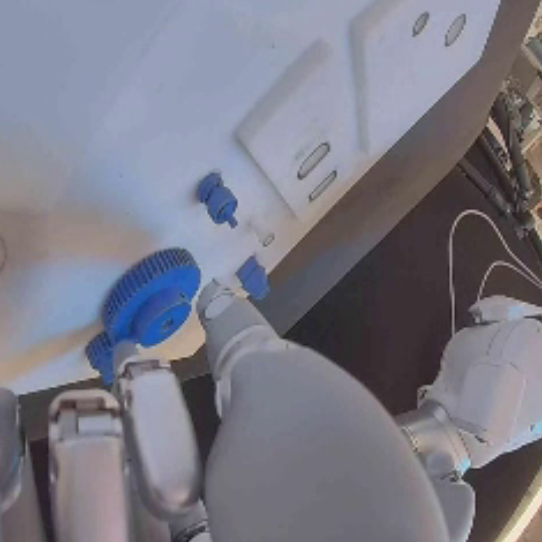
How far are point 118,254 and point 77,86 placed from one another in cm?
8.1

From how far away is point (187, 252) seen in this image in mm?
173

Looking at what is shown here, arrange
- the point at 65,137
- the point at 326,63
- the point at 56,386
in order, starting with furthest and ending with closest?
the point at 56,386 > the point at 326,63 > the point at 65,137

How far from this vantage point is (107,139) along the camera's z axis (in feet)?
0.295

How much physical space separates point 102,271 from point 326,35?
0.429 feet

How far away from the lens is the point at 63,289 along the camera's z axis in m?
0.118

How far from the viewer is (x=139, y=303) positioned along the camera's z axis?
0.151 m

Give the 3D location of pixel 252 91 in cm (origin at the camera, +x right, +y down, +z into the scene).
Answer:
(-0.6, -6.0, 12.4)

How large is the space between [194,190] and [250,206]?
53 mm

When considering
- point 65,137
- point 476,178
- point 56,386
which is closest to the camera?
point 65,137

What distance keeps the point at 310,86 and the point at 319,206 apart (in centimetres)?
12.5

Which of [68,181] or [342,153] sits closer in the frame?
[68,181]

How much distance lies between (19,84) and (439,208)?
0.778 m

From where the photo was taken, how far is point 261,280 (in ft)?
0.812

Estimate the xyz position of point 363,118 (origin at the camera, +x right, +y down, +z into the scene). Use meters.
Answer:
(0.059, -0.079, 0.193)

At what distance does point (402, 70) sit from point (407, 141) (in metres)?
0.131

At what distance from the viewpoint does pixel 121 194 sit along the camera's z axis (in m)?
0.111

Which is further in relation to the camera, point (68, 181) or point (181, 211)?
point (181, 211)

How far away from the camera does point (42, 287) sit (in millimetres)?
107

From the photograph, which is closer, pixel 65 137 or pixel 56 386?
pixel 65 137

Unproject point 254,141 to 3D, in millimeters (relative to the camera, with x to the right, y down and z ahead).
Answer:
(-6, -47, 138)

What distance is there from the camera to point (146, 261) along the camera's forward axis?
0.150 meters

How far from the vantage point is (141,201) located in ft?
0.402
